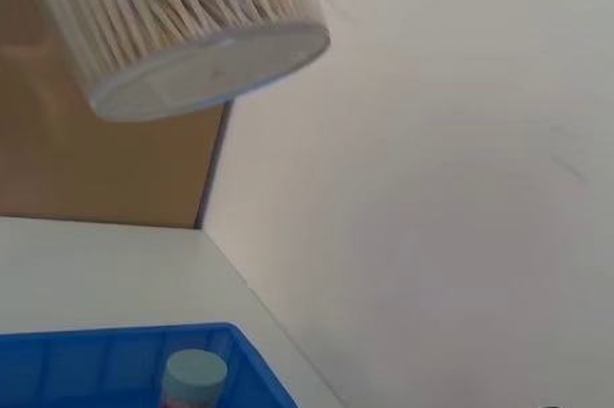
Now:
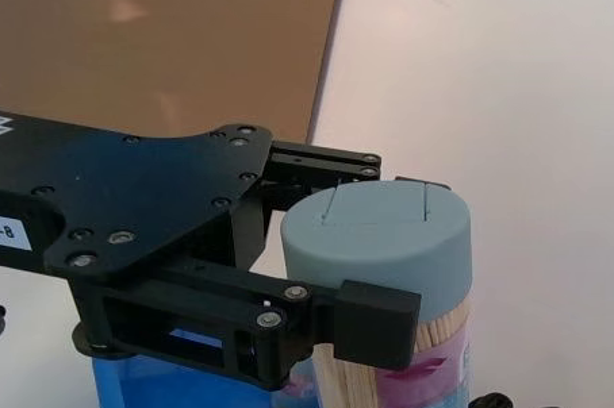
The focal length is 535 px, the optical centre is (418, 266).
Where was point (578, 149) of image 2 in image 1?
[486, 173]
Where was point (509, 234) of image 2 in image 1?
[417, 257]
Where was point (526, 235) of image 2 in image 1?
[434, 258]
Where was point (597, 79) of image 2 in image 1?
[505, 105]
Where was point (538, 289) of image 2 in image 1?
[445, 314]
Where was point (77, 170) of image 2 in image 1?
moved
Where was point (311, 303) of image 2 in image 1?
moved
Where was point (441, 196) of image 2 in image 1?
moved
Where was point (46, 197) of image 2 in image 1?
moved
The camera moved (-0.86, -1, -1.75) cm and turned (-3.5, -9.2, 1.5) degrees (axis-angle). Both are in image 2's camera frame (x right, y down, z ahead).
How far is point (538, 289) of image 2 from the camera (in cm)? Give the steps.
Same point in image 1: (445, 314)
Lens distortion: small
Corrected for the turn = (445, 314) rotated by (3.5, 9.2, -1.5) degrees = (533, 280)
Shift in y = 280 - 289 = -9 px, too small to triangulate
Depth: about 51.5 cm
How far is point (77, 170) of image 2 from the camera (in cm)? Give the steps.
Same point in image 1: it moved, so can't triangulate
Depth: about 14.4 cm
